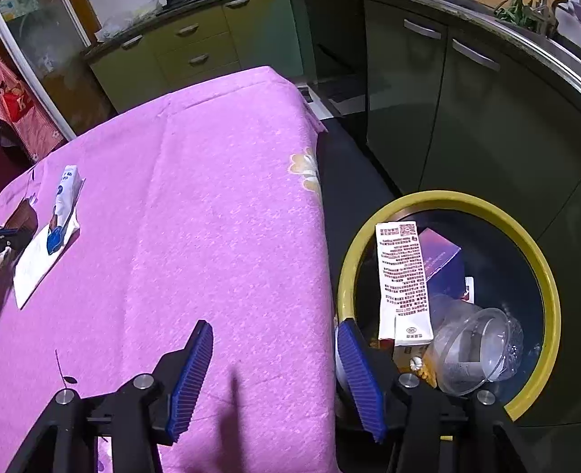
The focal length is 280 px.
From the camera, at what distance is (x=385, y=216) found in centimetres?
25.8

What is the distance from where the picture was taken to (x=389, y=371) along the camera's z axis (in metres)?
0.080

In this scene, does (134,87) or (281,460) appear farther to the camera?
(134,87)

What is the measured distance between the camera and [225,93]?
322mm

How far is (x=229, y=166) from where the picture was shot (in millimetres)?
257

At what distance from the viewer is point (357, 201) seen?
113.3 cm

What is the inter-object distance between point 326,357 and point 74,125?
1.575 metres

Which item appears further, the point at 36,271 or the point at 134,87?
the point at 134,87

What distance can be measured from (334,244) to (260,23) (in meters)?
1.393

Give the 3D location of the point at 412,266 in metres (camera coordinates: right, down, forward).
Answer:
(0.095, 0.022, 0.203)

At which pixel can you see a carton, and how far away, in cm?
(401, 282), 19.5 cm

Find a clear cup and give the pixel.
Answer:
[474, 350]

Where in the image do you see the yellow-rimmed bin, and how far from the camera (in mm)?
(447, 200), 261 mm

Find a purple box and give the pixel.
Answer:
[442, 255]

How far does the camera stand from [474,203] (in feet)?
0.833

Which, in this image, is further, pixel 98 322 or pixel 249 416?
pixel 98 322

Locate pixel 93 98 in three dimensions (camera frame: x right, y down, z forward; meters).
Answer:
(-1.161, -0.874, 1.222)

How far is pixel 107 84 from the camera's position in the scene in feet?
4.253

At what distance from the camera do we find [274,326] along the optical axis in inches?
6.69

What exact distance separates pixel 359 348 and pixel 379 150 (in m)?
1.138

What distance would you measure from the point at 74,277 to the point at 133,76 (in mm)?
1716
